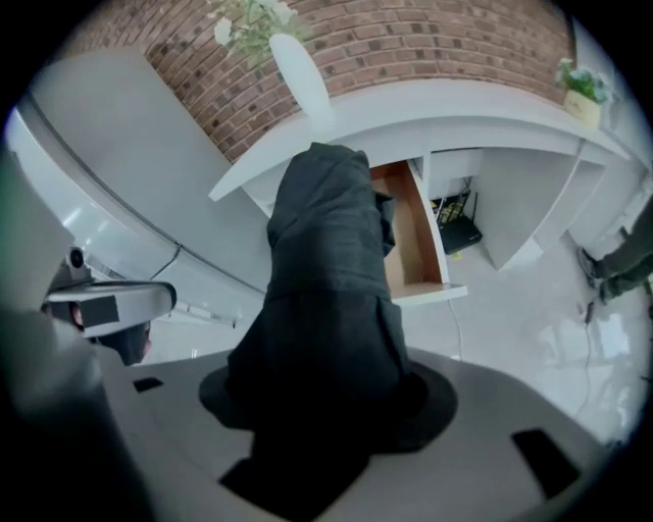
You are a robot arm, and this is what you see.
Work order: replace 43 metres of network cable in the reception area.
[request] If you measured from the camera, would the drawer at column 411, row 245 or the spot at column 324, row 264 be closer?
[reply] the spot at column 324, row 264
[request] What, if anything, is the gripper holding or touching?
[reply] It cannot be clearly determined, as a dark fabric-covered form blocks the central view and no held object is visible.
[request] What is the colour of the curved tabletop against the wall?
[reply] White
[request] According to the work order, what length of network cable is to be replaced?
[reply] 43 metres
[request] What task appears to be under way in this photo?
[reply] The task appears to involve opening or closing a drawer of the table.
